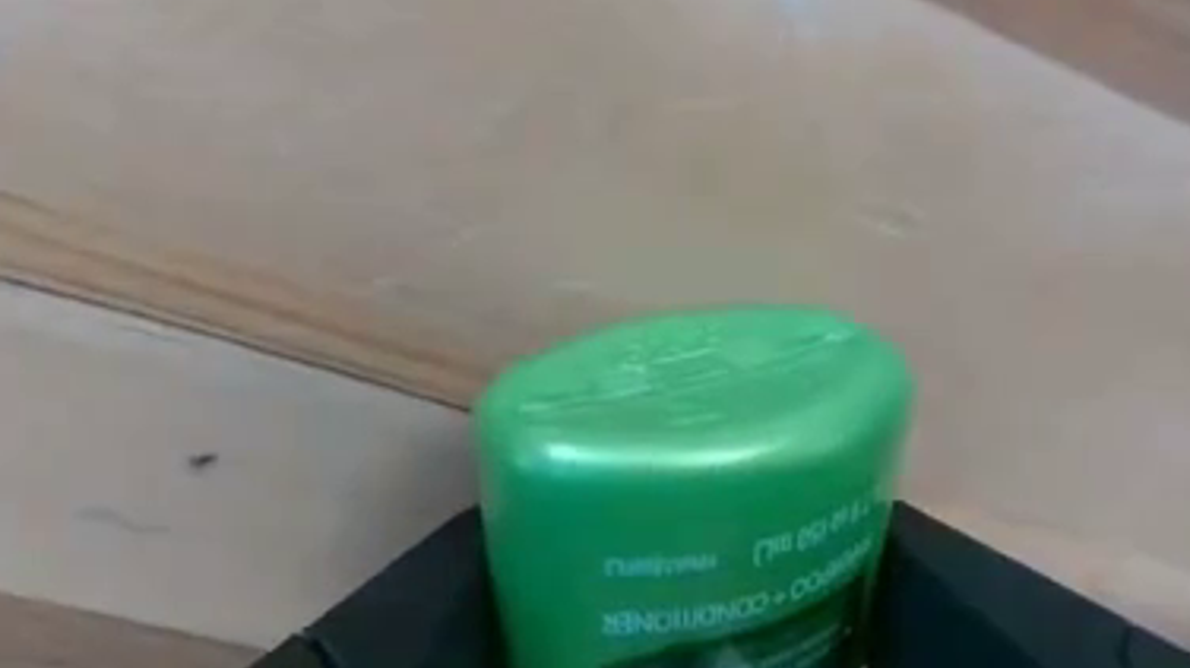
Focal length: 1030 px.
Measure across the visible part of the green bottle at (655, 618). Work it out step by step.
Actual span ~ 3.2 cm
Edge pixels: (498, 618), (865, 618)
Apparent span = 865 - 498 = 367 px
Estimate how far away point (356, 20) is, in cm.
8.1
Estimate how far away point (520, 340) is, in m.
0.096
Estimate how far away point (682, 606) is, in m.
0.079
